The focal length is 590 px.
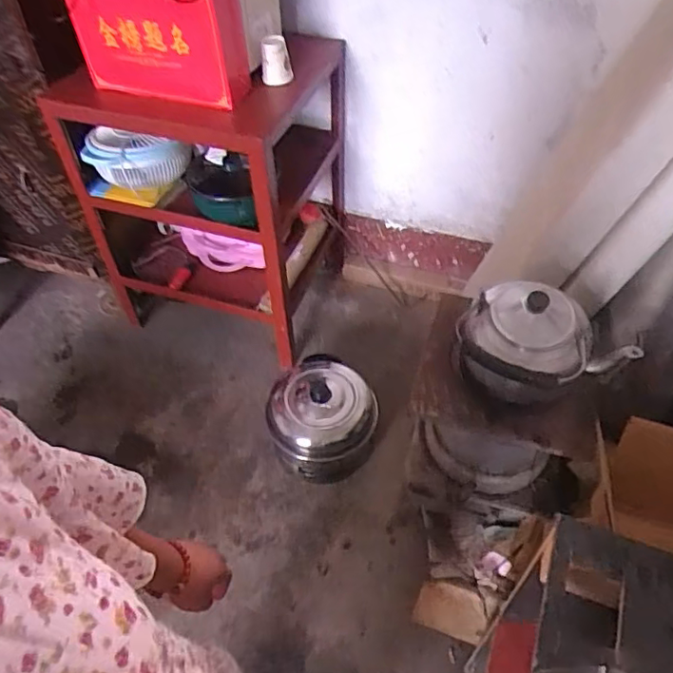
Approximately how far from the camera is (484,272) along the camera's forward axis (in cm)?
163.7

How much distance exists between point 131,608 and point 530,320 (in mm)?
879

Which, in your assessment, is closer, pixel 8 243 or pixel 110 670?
pixel 110 670

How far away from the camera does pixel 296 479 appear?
157.5cm

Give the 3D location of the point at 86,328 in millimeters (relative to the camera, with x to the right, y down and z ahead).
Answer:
(-805, -26, 1917)

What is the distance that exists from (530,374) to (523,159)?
725mm

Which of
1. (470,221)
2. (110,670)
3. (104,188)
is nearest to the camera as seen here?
(110,670)

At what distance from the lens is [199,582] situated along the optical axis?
660 mm

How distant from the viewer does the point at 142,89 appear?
4.324 ft

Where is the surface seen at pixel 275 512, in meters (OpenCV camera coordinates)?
(-0.156, 0.448, 1.509)

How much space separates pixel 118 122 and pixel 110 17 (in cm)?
20.6

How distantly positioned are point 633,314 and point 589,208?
0.270 meters

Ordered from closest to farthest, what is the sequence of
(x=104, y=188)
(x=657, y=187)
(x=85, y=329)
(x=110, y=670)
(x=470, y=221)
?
1. (x=110, y=670)
2. (x=657, y=187)
3. (x=104, y=188)
4. (x=470, y=221)
5. (x=85, y=329)

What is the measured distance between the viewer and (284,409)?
1552 mm

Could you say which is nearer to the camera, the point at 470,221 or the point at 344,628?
the point at 344,628

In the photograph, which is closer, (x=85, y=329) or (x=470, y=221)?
(x=470, y=221)

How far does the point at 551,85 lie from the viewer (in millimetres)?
1330

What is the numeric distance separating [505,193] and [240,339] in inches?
34.78

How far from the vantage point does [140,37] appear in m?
1.230

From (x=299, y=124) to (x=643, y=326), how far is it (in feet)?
3.276

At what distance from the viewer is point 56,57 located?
50.63 inches

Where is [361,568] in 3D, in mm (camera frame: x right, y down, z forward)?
(61, 562, 1436)

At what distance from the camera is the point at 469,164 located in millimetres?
1572
